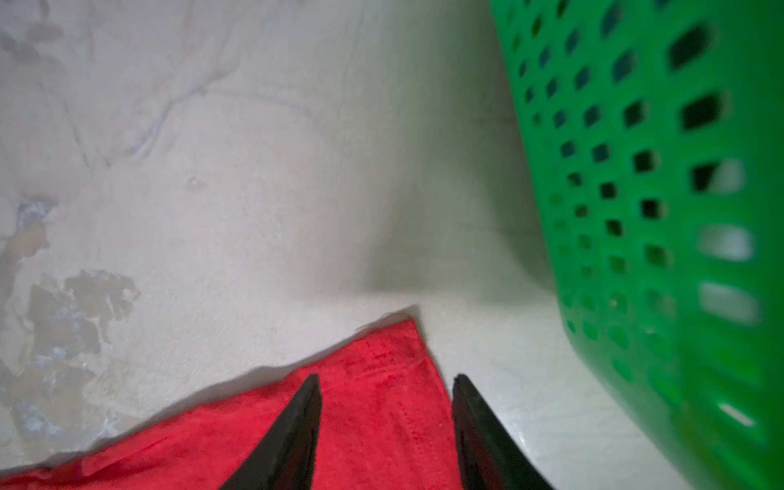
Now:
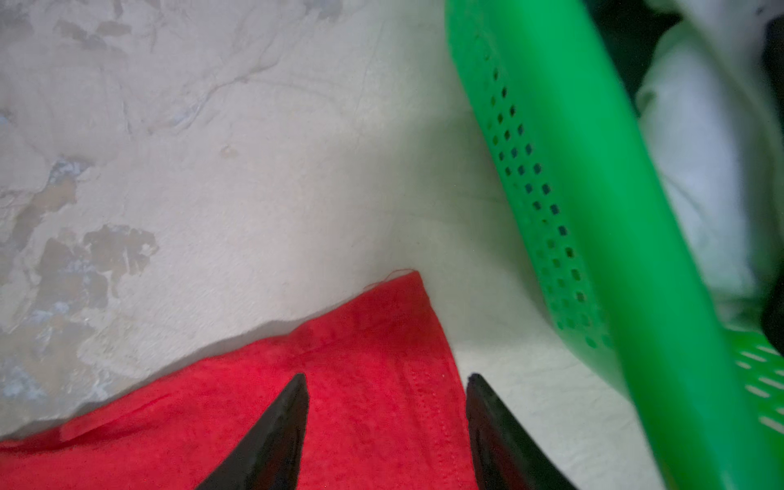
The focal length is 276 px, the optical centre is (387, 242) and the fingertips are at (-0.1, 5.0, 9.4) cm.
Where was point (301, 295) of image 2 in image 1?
[289, 340]
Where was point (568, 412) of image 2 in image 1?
[574, 458]
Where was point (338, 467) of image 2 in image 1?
out of view
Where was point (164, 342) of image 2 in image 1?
[160, 386]
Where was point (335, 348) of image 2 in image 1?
[329, 395]
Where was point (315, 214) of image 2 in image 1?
[297, 253]
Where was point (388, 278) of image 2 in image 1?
[381, 322]
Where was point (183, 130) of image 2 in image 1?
[143, 160]
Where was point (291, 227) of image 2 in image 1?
[272, 269]
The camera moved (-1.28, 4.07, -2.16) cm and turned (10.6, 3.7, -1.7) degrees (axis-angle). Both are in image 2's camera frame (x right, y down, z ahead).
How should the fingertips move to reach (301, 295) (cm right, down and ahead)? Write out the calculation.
In image 1: (289, 340)
Lens distortion: small
Without the rotation = (289, 340) rotated by (-10.6, -3.7, 1.7) degrees = (254, 402)
Disparity in y = 402 - 295 = 107 px
Pixels from centre = 402 - 242 = 160 px
Depth = (focal length × move down - pixels from centre × move ahead) / disparity = (276 × 4.07 - 160 × (-2.16)) / 107 = (1123.32 - (-345.6)) / 107 = 1468.92 / 107 = 13.7 cm
Right of the camera = (x - centre x) × depth / focal length = (301 - 387) × 13.7 / 276 = -4.3 cm
Down from the camera = (y - centre y) × depth / focal length = (295 - 242) × 13.7 / 276 = 2.6 cm
From the fingertips = (right, down, depth) - fingertips = (-4.3, 2.6, 13.7) - (-0.1, 5.0, 9.4) = (-4.2, -2.4, 4.3) cm
Between the fingers? no
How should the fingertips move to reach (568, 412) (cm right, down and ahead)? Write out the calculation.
In image 1: (574, 458)
Lens distortion: small
Without the rotation = (574, 458) rotated by (-10.6, -3.7, 1.7) degrees = (573, 549)
Disparity in y = 549 - 412 = 137 px
Pixels from centre = 549 - 242 = 307 px
Depth = (focal length × move down - pixels from centre × move ahead) / disparity = (276 × 4.07 - 307 × (-2.16)) / 137 = (1123.32 - (-663.12)) / 137 = 1786.44 / 137 = 13.0 cm
Right of the camera ≈ 8.6 cm
Down from the camera ≈ 7.5 cm
From the fingertips = (right, down, depth) - fingertips = (8.6, 7.5, 13.0) - (-0.1, 5.0, 9.4) = (8.7, 2.5, 3.6) cm
Between the fingers? no
